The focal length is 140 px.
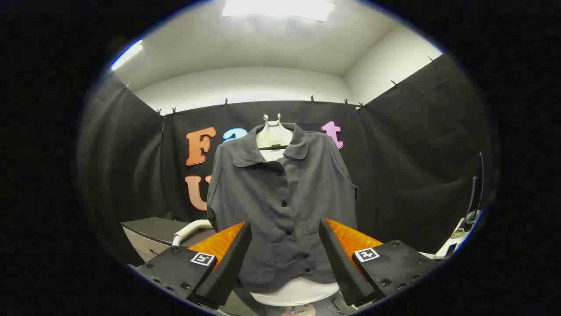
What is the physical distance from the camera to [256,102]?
1.249m

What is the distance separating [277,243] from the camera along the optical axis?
13.45 inches

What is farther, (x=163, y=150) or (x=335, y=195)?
(x=163, y=150)

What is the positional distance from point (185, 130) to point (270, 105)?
87.9 cm

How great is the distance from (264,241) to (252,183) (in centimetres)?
19.2

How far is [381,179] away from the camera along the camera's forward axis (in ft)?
3.376

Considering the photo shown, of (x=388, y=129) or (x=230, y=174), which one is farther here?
(x=388, y=129)

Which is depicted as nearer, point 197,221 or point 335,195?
point 335,195

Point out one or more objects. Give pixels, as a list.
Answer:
- dark flat-topped cabinet [151, 232]

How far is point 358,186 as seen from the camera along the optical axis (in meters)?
1.062

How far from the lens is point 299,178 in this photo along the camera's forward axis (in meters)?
0.408

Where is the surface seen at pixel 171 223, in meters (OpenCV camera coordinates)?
(-0.626, 0.378, 0.543)

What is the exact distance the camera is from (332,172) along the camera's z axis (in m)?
0.427

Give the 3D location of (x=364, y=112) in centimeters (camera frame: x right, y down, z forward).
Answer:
(83.0, -60.7, 123.0)

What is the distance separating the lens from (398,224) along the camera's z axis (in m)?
0.783

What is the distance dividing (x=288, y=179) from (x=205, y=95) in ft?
5.162

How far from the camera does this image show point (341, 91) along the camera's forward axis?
60.38 inches

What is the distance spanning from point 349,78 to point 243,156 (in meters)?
2.135
